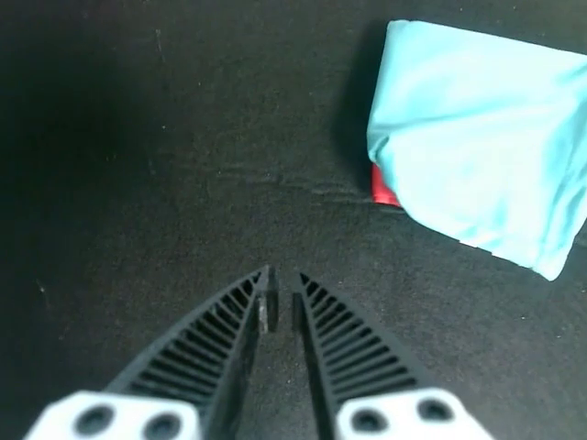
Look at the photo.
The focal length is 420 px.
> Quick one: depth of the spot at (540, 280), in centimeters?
The spot at (540, 280) sits about 32.0 centimeters away.
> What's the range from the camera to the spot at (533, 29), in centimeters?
Estimated at 35.4 centimeters.
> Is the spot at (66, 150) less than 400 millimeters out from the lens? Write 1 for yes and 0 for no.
1
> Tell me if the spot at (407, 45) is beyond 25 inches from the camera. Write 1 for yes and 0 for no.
0
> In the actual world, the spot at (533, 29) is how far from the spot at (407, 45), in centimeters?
My estimate is 14.2 centimeters.
